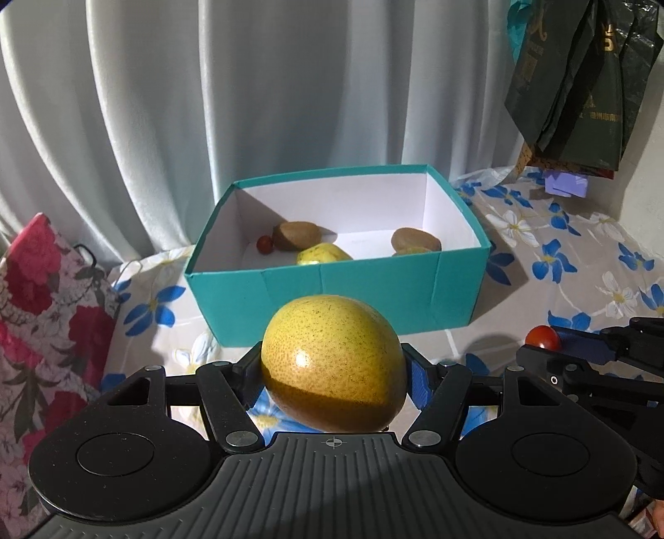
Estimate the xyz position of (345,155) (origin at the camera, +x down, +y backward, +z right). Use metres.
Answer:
(-0.207, -0.515, 0.023)

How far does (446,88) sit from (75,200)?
648 mm

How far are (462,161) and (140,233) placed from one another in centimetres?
63.3

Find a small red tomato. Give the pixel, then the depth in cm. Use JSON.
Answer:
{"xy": [264, 244], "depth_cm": 44.4}

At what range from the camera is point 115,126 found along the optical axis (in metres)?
0.314

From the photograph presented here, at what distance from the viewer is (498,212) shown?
1.652ft

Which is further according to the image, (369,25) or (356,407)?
(369,25)

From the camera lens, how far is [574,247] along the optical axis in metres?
0.405

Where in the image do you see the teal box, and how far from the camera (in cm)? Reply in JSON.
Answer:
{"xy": [346, 278], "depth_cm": 26.6}

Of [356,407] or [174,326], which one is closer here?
[356,407]

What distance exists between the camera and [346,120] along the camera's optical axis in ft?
1.552

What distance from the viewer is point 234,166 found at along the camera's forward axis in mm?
433

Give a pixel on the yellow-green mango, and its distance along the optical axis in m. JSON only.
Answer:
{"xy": [332, 365], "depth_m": 0.103}

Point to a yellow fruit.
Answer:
(322, 254)

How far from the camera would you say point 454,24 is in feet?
1.213

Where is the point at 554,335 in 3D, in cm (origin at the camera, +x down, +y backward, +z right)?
(3.9, -15.5, 13.9)

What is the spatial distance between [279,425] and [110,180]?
44.6 centimetres

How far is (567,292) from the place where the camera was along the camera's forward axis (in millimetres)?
339

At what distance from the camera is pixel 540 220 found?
47.4 cm

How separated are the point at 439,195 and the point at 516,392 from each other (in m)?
0.352

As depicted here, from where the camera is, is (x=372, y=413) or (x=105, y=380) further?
(x=105, y=380)
